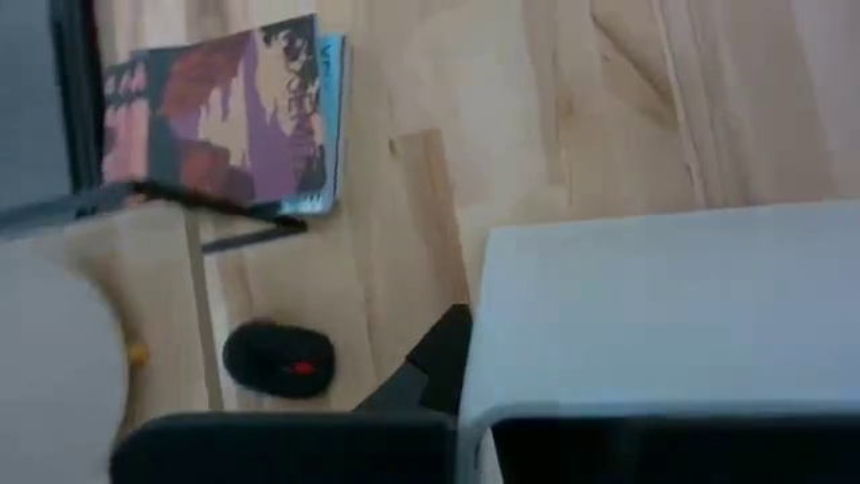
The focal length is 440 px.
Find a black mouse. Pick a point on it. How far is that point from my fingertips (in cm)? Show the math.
Where the fingertips would meet: pixel (474, 322), depth: about 11.0 cm
Black mouse: pixel (276, 362), depth: about 36.0 cm
Forward = object depth - fingertip depth = 36.0 - 11.0 = 25.0 cm
Right of the fingertips: about -14.1 cm
Down from the fingertips: about 7.7 cm
Distance = sqrt(forward^2 + right^2 + down^2) = sqrt(25.0^2 + (-14.1)^2 + 7.7^2) = 29.7 cm
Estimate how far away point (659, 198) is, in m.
0.331
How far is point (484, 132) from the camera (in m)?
0.362
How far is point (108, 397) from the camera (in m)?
0.228
